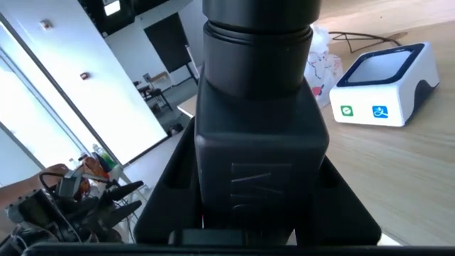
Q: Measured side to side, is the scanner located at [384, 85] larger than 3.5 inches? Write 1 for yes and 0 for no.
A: 1
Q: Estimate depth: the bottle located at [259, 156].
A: 2.5 inches
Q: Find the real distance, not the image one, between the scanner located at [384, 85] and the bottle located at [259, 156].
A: 11.6 inches
